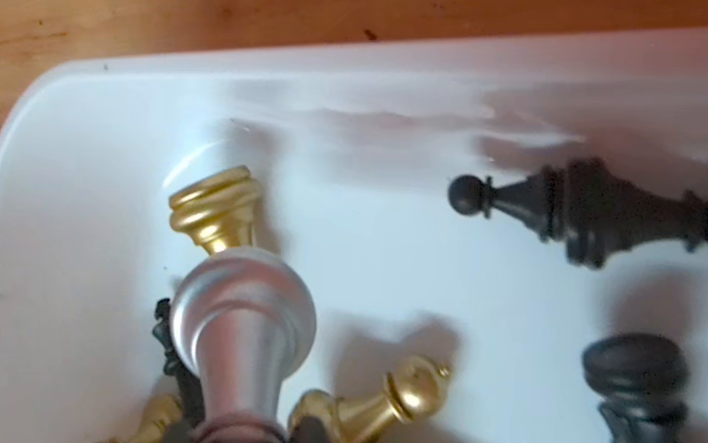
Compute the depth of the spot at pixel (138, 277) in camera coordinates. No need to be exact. about 215 millimeters
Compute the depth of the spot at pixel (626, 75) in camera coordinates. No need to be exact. about 82 millimeters
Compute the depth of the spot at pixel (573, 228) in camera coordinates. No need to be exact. about 134 millimeters
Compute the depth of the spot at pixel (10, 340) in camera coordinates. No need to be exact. about 185 millimeters
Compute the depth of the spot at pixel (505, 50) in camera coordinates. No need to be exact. about 90 millimeters
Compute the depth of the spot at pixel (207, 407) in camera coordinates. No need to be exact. about 109 millimeters
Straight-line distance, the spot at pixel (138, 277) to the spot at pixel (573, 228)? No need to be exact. about 146 millimeters
